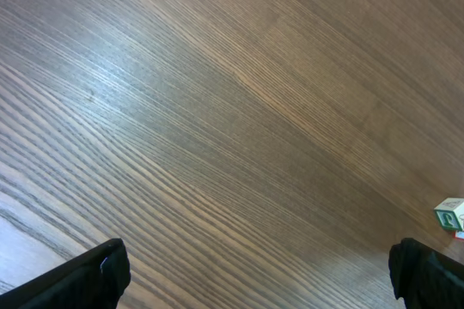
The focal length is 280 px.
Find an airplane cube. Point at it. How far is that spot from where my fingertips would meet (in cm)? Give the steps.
Where the fingertips would meet: at (260, 254), depth ≈ 9.5 cm
Airplane cube: at (454, 210), depth ≈ 34.4 cm
Ahead = object depth - fingertip depth = 34.4 - 9.5 = 24.9 cm
Right of the fingertips ≈ 23.9 cm
Down from the fingertips ≈ 3.5 cm
Distance = √(ahead² + right² + down²) = √(24.9² + 23.9² + 3.5²) = 34.7 cm
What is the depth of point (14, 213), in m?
0.24
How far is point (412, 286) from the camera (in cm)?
8.5
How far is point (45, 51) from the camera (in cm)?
25.9
